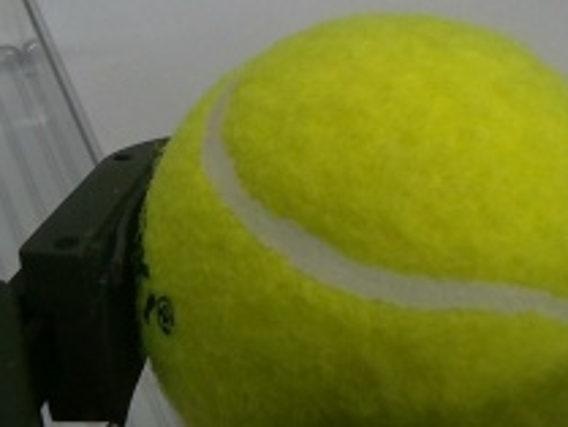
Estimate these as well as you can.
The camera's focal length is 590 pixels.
Q: How far back from the lens is the tennis ball at 398,259, in inches? Digits only.
A: 2.2
Q: Camera-to-point at 205,227 range, in inches? Digits only.
A: 2.5
Q: Judge whether the point at 129,58 lies more than 20in away from the camera.
A: No.
Q: Distance from camera to the point at 118,259: does it exceed 7in?
A: No.
Q: depth of the point at 175,42
Use inches. Digits only.
A: 10.4
